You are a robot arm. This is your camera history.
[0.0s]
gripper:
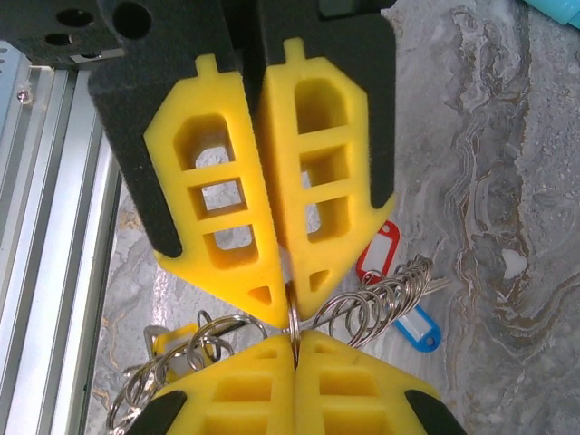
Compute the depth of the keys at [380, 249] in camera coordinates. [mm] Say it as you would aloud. two hundred fifty-five millimetres
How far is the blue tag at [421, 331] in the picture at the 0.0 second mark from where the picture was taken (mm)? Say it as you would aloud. two hundred thirty-four millimetres
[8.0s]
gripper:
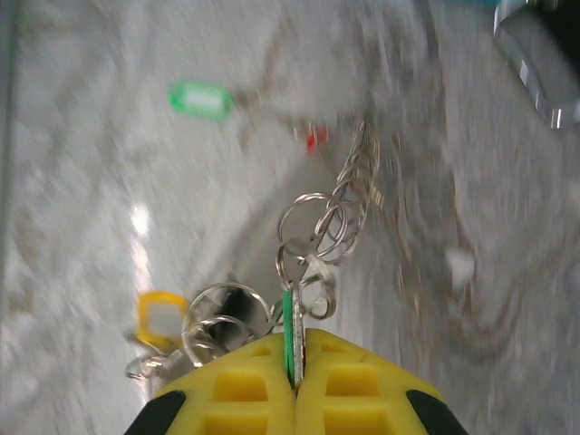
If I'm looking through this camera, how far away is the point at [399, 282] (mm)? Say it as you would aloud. two hundred twenty-three millimetres
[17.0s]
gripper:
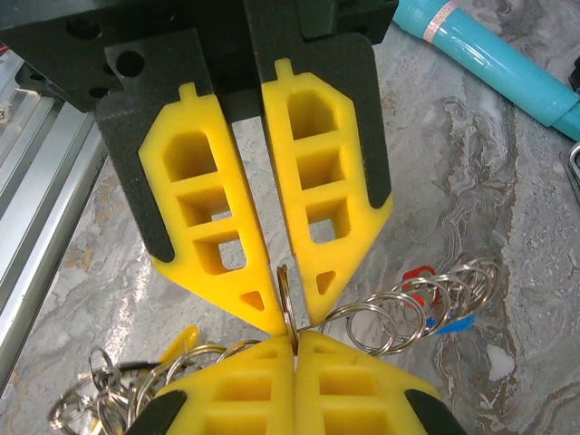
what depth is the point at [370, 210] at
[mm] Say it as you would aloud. eighty-six millimetres
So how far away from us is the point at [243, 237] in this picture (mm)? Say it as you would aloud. eighty-four millimetres
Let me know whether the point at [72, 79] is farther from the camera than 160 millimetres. no
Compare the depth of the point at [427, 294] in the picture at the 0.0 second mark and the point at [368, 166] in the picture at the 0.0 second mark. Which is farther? the point at [427, 294] in the picture at the 0.0 second mark
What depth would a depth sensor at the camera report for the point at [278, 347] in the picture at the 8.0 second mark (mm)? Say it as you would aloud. eighty-three millimetres
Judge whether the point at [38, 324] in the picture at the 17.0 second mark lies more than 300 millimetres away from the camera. no
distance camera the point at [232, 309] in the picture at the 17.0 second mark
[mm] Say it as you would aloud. eighty-seven millimetres
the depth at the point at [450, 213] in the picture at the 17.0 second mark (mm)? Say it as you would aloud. two hundred seventy millimetres
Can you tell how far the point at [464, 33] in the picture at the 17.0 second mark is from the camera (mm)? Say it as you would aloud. three hundred thirteen millimetres
